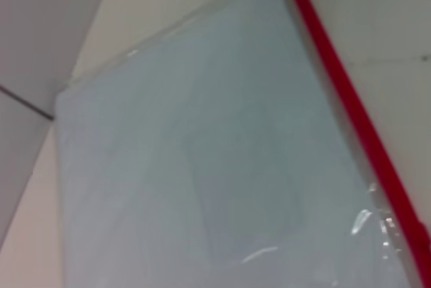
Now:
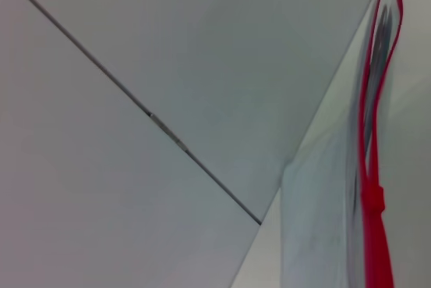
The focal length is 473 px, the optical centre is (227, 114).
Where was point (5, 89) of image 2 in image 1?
out of view
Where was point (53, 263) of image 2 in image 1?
out of view
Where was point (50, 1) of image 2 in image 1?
out of view
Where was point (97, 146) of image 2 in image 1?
out of view
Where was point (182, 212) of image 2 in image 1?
out of view
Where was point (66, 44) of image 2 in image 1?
out of view
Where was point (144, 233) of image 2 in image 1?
out of view
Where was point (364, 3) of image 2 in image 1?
out of view
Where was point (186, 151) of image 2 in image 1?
out of view
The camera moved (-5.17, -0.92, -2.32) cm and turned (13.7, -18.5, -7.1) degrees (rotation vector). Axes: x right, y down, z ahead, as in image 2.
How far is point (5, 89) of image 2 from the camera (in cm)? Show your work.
Same point in image 1: out of view, so can't triangulate
Depth ~ 30.3 cm
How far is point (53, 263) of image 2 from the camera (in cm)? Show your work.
Same point in image 1: out of view, so can't triangulate
Depth ~ 32.2 cm
